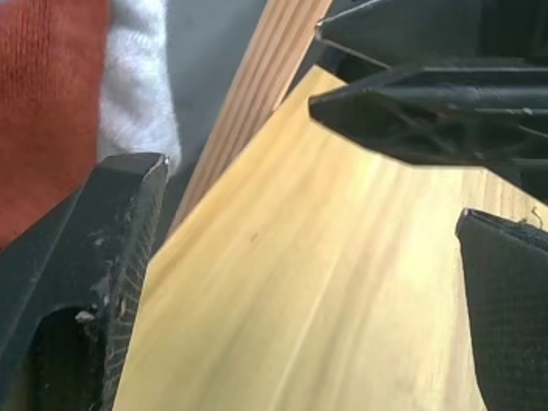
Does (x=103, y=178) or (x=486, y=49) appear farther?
(x=486, y=49)

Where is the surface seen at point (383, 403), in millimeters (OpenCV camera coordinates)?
(62, 113, 356)

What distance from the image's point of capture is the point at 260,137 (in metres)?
0.513

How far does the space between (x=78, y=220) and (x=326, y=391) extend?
0.304 metres

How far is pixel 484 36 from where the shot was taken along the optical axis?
7.23 inches

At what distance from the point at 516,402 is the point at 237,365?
0.930ft

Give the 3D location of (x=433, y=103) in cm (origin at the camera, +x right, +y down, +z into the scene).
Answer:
(3.2, -2.0, 12.2)

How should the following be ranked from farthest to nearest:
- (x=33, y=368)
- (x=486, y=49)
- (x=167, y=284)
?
1. (x=167, y=284)
2. (x=486, y=49)
3. (x=33, y=368)

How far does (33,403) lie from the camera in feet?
0.204

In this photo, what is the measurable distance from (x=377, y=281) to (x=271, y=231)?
3.20 inches

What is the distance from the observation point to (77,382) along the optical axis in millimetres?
65

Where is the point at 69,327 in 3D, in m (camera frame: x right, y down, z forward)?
(-0.021, 0.012, 0.063)

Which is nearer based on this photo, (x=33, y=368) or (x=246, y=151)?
(x=33, y=368)

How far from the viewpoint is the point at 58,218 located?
74mm

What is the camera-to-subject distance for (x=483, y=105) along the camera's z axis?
0.122 metres

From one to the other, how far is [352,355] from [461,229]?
0.283 metres

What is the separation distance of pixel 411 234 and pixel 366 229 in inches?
1.47

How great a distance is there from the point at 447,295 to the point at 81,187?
0.387m

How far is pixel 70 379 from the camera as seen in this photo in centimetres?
6.5

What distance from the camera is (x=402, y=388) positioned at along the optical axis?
366 mm

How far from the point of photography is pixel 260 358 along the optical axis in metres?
0.361

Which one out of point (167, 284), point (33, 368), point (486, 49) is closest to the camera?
point (33, 368)

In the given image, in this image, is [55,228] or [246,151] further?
[246,151]
